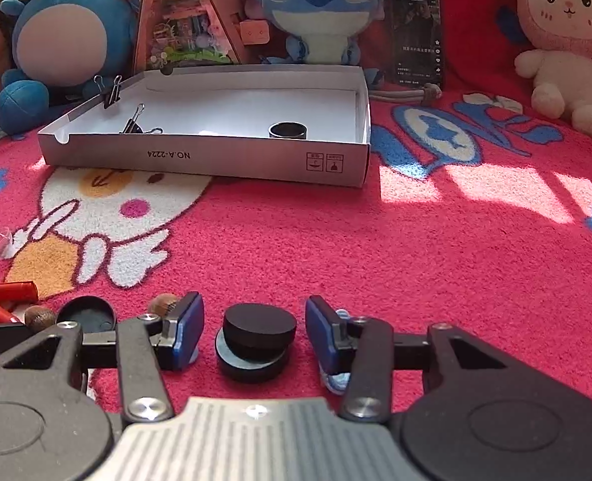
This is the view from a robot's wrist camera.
Estimate the distance from the camera to point (x=313, y=200). Tell me briefly.
Answer: The depth of point (x=313, y=200) is 25.6 cm.
What's the additional depth of point (x=217, y=100) compared with point (x=212, y=213)? Answer in a sentence.
Answer: The depth of point (x=217, y=100) exceeds that of point (x=212, y=213) by 16.5 cm.
Is the camera more than 54 cm away from point (x=506, y=224)? True or false?
Answer: false
Depth check: which is nearer the camera, point (x=141, y=190) or point (x=23, y=356)? Answer in a sentence.
Answer: In the comparison between point (x=141, y=190) and point (x=23, y=356), the closer to the camera is point (x=23, y=356).
Range to point (x=469, y=222)? Answer in a sentence.
Answer: The estimated depth of point (x=469, y=222) from the camera is 23.2 cm.
